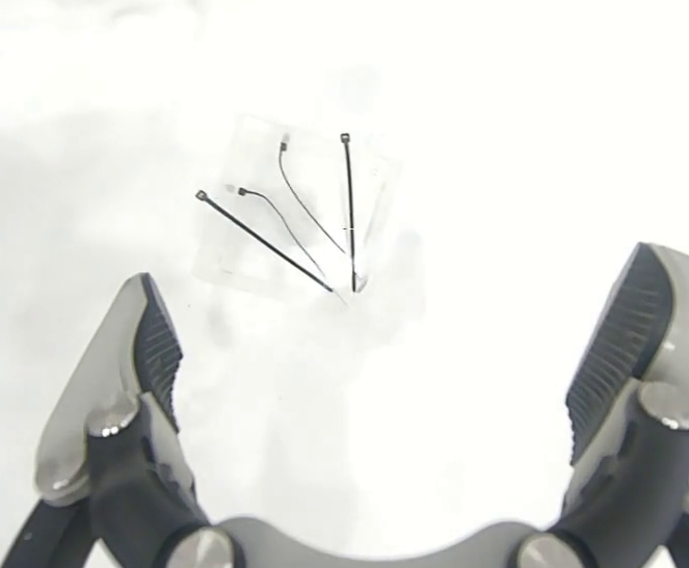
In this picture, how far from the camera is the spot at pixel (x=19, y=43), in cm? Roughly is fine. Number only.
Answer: 27
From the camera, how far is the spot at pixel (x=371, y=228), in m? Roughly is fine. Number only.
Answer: 0.29
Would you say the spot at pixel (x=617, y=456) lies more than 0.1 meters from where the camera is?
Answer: No
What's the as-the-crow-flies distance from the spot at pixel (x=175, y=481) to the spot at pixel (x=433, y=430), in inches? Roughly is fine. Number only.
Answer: 10
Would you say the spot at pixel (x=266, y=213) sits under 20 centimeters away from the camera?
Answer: No
